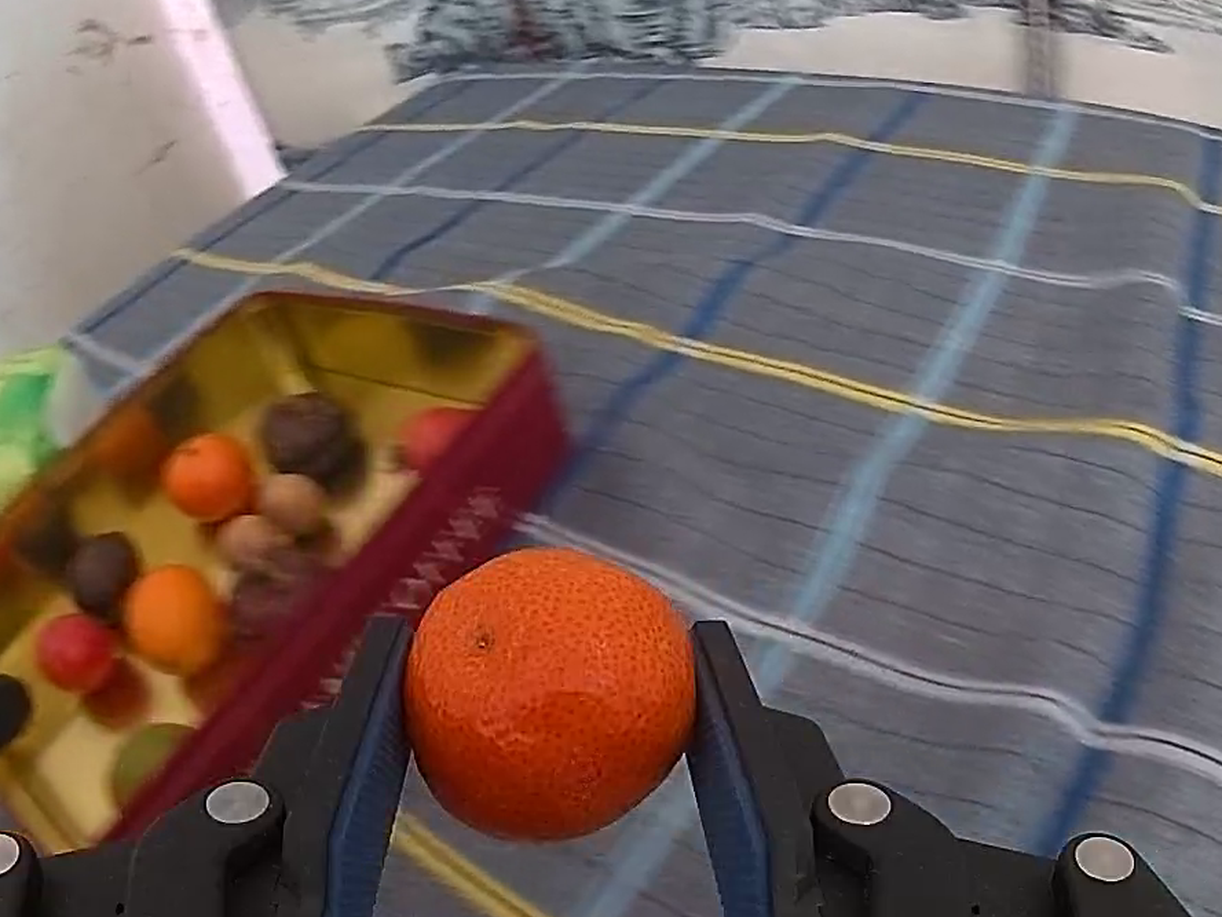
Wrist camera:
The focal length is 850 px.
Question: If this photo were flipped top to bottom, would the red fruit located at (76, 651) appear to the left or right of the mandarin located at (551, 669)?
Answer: Left

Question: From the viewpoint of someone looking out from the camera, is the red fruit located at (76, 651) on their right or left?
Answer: Left

